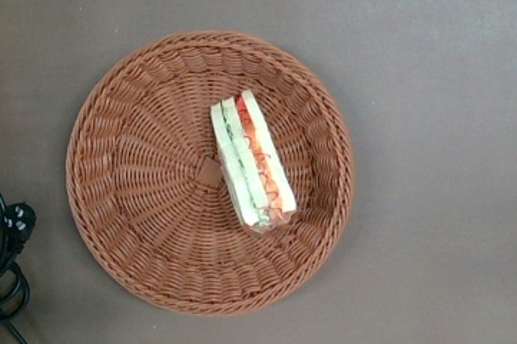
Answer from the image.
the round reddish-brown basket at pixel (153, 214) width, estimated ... 11.4 inches.
